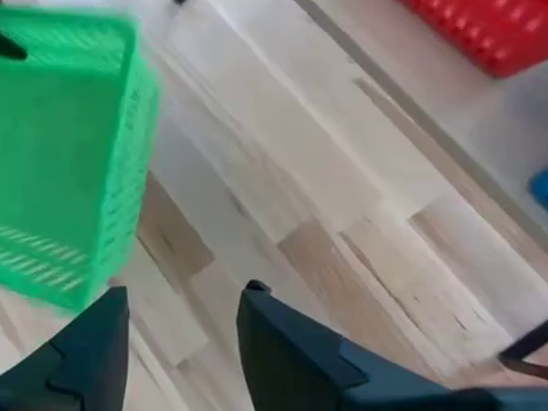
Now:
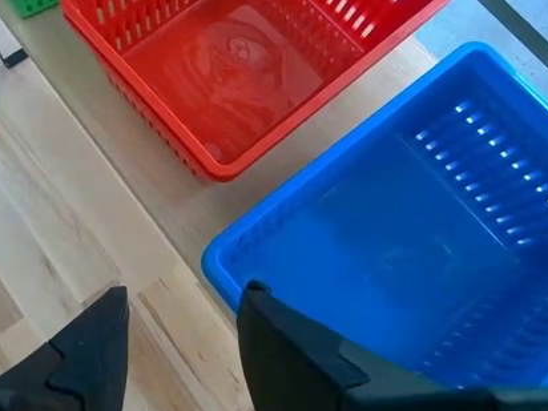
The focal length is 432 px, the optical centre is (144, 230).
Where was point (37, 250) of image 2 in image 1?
[226, 191]
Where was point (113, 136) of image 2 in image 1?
[376, 33]
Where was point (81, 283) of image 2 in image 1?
[276, 224]
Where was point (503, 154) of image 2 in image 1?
out of view
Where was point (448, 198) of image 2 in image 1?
out of view
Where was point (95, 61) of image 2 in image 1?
out of view
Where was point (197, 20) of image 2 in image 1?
out of view
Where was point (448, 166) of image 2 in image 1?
out of view
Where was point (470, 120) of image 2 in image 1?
out of view
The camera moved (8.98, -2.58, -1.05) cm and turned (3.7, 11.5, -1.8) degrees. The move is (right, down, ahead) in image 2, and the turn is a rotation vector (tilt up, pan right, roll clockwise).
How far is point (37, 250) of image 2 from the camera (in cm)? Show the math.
In image 1: (226, 191)
Lens distortion: small
Corrected for the turn = (226, 191) rotated by (-3.7, -11.5, 1.8) degrees = (139, 221)
Shift in x = 139 - 37 = 102 px
Pixels from centre = 139 - 144 = -5 px
Depth = (focal length * move right - pixels from centre * move ahead) / shift = (432 * 8.98 - (-5) * (-1.05)) / 102 = (3879.36 - 5.25) / 102 = 3874.11 / 102 = 38.0 cm
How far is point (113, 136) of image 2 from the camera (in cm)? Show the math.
In image 1: (376, 33)
Lens distortion: small
Corrected for the turn = (376, 33) rotated by (-3.7, -11.5, 1.8) degrees = (275, 85)
Shift in x = 275 - 113 = 162 px
Pixels from centre = 275 - 144 = 131 px
Depth = (focal length * move right - pixels from centre * move ahead) / shift = (432 * 8.98 - 131 * (-1.05)) / 162 = (3879.36 - (-137.55)) / 162 = 4016.91 / 162 = 24.8 cm
